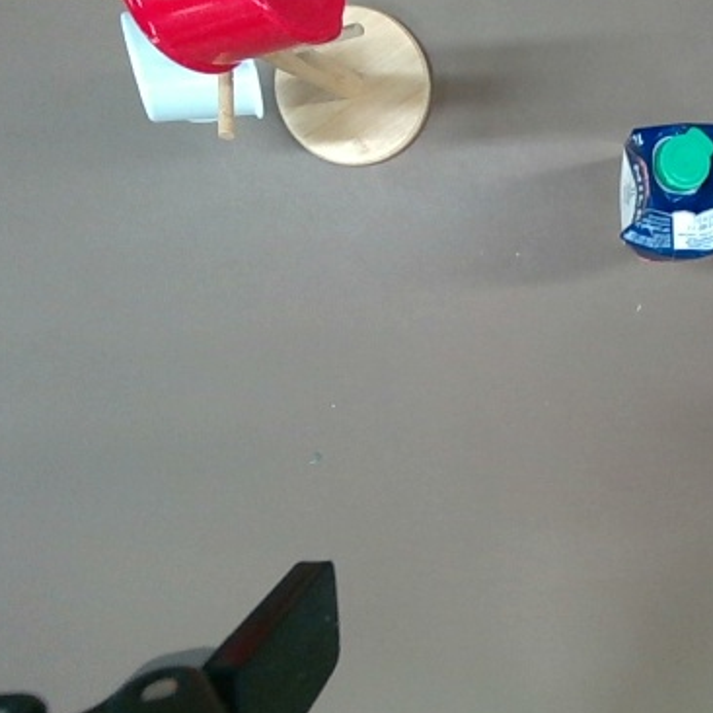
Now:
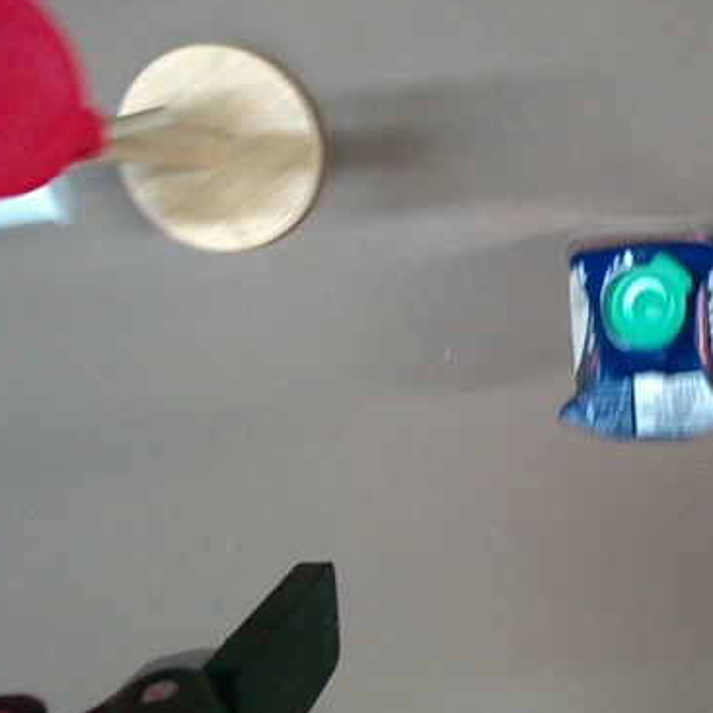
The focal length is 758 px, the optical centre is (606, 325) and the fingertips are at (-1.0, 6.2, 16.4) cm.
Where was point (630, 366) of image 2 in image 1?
[670, 203]
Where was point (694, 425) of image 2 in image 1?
out of view
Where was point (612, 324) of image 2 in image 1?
[659, 172]
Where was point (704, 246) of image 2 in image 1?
out of view
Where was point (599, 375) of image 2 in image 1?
[649, 209]
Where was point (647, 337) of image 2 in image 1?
[683, 183]
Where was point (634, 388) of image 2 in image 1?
[672, 219]
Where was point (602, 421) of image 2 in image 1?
[650, 239]
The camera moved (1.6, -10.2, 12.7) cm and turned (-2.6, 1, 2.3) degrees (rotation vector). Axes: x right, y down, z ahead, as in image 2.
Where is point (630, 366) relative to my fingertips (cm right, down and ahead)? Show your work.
In image 1: (670, 203)
Lens distortion: small
With the camera's turn undone = (670, 203) rotated by (2.6, -1, -2.3) degrees = (652, 165)
Parallax in y = 165 - 366 = -201 px
Pixels from centre = 165 - 325 = -160 px
Depth = (focal length · move down - pixels from centre · move ahead) / parallax = (758 · (-10.2) - (-160) · 12.7) / (-201) = (-7731.6 - (-2032)) / (-201) = -5699.6 / (-201) = 28.4 cm
Right of the camera = (x - centre x) · depth / focal length = (630 - 606) · 28.4 / 758 = 0.9 cm
Down from the camera = (y - centre y) · depth / focal length = (366 - 325) · 28.4 / 758 = 1.5 cm
From the fingertips = (right, down, depth) - fingertips = (0.9, 1.5, 28.4) - (-1.0, 6.2, 16.4) = (1.9, -4.7, 12.0) cm
Would the fingertips close on that exact spot? no
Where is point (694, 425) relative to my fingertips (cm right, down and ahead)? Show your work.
In image 1: out of view, so can't triangulate
Estimated depth ≈ 28.3 cm
Right of the camera = (x - centre x) · depth / focal length = (694 - 606) · 28.3 / 758 = 3.3 cm
Down from the camera = (y - centre y) · depth / focal length = (425 - 325) · 28.3 / 758 = 3.7 cm
From the fingertips = (right, down, depth) - fingertips = (3.3, 3.7, 28.3) - (-1.0, 6.2, 16.4) = (4.3, -2.5, 11.9) cm
Would the fingertips close on that exact spot? no
